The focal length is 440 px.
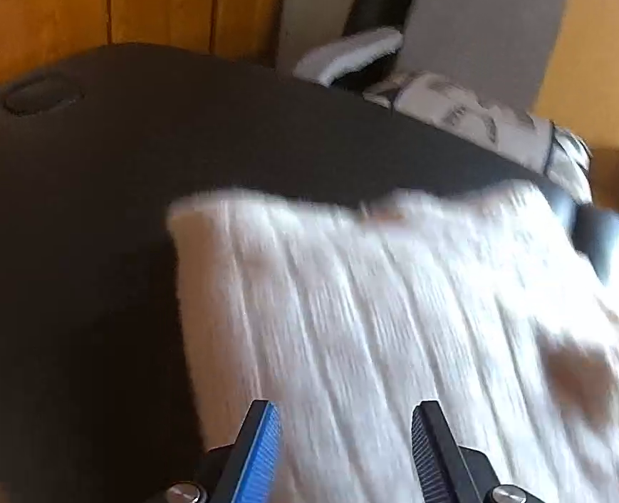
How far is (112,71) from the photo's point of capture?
599 millimetres

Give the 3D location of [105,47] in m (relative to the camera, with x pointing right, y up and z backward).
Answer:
(-0.400, 0.403, -0.725)

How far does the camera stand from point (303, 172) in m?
0.386

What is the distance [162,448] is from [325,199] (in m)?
0.232

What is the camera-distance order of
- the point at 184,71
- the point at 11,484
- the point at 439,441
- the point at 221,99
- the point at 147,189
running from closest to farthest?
the point at 439,441 → the point at 11,484 → the point at 147,189 → the point at 221,99 → the point at 184,71

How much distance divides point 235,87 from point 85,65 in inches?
12.36

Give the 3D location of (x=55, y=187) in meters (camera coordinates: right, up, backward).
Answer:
(-0.226, 0.062, -0.341)

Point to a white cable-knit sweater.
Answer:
[390, 339]

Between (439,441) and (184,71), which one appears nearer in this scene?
(439,441)

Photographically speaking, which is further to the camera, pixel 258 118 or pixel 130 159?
pixel 258 118

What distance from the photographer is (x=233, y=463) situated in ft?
0.277

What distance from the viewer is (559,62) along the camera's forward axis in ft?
2.849

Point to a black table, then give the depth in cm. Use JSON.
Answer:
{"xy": [55, 196], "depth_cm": 32.9}

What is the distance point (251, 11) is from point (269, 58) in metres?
0.243

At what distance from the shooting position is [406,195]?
375mm

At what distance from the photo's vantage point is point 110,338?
22.8cm

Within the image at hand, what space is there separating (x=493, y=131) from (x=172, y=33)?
874mm

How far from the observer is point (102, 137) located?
16.34 inches

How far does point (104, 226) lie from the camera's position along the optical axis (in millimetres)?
304
